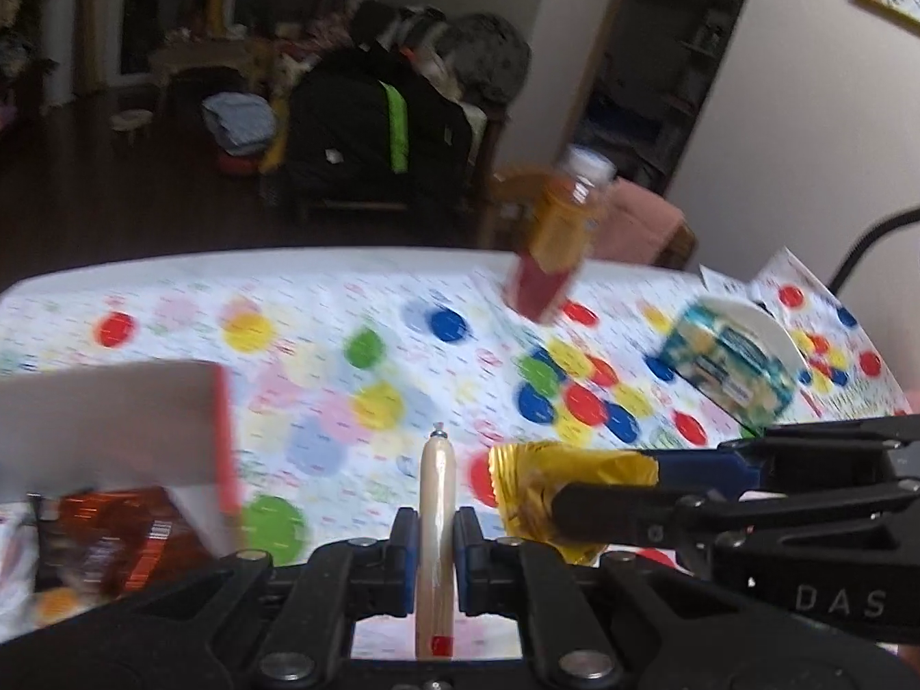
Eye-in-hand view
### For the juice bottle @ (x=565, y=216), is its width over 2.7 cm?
yes

